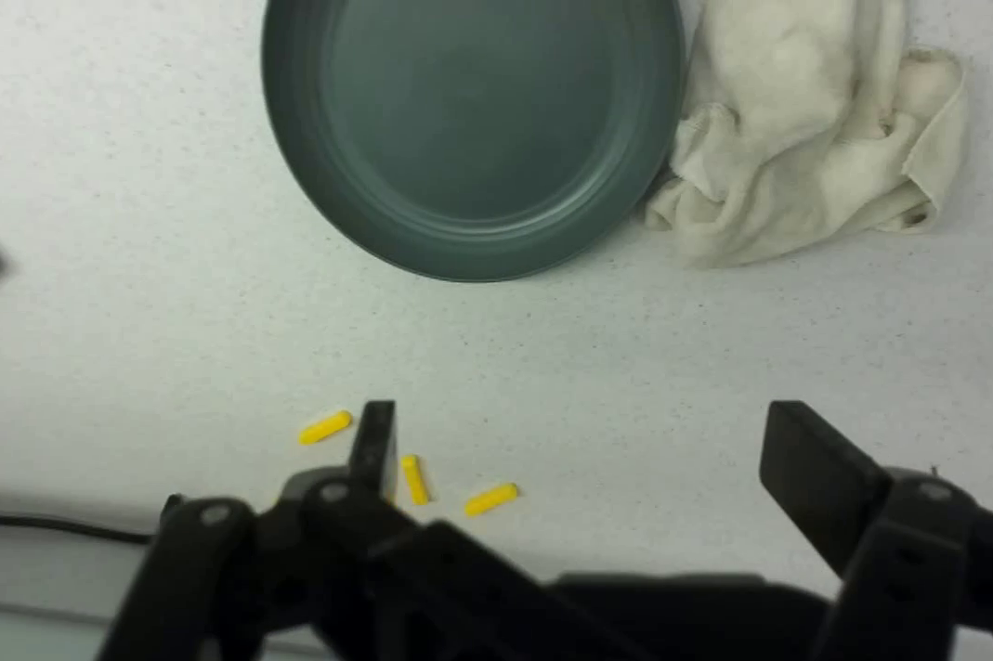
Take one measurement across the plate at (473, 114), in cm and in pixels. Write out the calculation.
True span ≈ 24.9 cm
Edges: (278, 140), (671, 140)
Span in the image = 671 - 278 = 393 px
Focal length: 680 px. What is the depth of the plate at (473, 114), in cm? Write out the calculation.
Distance from the camera = focal length · true span / span in the image = 680 · 24.9 / 393 = 43.1 cm
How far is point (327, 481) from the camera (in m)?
0.117
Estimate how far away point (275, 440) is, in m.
0.635
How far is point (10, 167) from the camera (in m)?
0.523
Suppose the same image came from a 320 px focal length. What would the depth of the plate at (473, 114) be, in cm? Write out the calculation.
Distance from the camera = focal length · true span / span in the image = 320 · 24.9 / 393 = 20.3 cm
